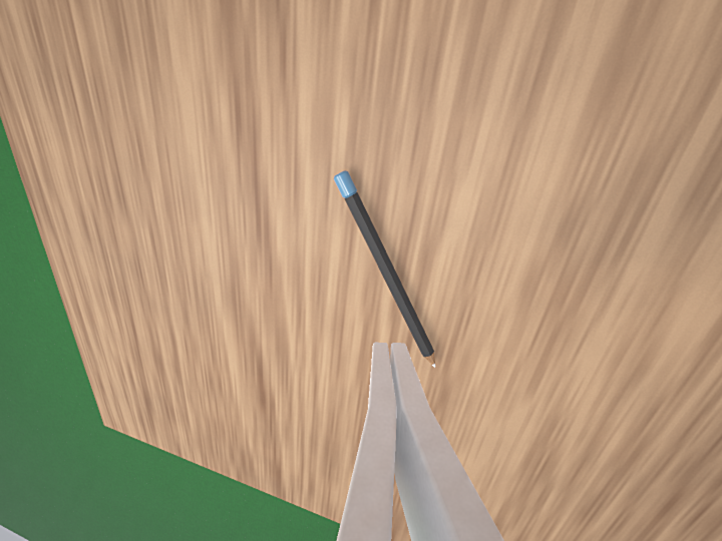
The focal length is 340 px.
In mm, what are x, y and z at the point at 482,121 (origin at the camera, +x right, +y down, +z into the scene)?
(52, -64, 144)

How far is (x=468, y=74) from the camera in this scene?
139 millimetres

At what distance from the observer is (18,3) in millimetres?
187

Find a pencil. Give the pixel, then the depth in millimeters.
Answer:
(384, 263), 176 millimeters

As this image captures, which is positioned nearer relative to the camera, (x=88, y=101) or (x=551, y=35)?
(x=551, y=35)

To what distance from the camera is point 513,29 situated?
5.06 inches

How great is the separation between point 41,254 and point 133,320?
181.0cm

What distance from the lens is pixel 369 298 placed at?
0.644 feet

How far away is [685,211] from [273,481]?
1.131 ft

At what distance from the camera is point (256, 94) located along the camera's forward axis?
16.8 centimetres

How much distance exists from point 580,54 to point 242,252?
0.627 ft

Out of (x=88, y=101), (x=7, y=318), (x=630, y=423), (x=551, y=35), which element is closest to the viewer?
(x=551, y=35)

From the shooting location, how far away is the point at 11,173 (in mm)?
1386

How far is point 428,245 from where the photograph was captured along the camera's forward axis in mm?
173

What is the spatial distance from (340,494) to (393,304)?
7.64 inches

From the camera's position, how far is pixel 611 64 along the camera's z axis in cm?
12.4

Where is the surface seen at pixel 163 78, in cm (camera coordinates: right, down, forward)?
(-10.5, -10.2, 17.9)
